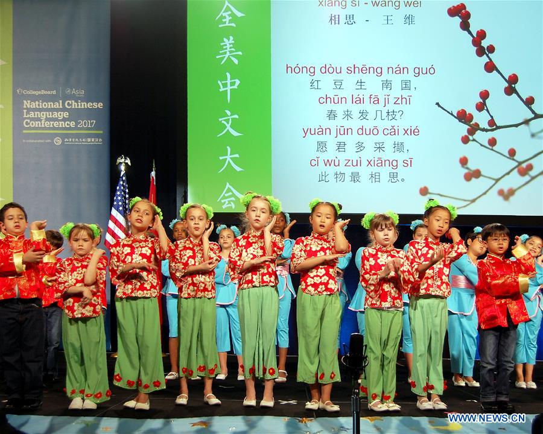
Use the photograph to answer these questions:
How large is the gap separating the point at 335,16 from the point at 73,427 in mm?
4549

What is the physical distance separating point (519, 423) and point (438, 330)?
76 cm

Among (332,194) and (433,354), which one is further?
(332,194)

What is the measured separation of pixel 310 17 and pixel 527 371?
13.0 feet

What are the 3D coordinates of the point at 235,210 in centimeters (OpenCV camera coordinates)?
(-36, -7, 618)

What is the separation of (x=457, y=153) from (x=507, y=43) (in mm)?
1224

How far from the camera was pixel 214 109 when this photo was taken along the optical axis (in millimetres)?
6246

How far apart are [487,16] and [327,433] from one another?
4.57m

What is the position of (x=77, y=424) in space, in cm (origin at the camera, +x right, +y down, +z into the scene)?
(-122, 131, 387)

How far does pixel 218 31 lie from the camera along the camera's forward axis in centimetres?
627

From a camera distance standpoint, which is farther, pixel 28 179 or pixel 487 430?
pixel 28 179

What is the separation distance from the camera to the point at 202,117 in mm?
6246

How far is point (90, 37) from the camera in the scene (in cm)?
700

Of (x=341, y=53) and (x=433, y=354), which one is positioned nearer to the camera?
(x=433, y=354)

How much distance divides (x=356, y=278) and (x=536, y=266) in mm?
2097

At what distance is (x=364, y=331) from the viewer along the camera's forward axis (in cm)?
541

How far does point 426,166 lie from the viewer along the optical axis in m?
6.17

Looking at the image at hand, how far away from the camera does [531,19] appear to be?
20.3 ft

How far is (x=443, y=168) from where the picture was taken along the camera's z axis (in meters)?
6.18

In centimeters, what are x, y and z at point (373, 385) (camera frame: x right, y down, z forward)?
(69, 114, 415)

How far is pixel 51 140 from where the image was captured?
7035 millimetres
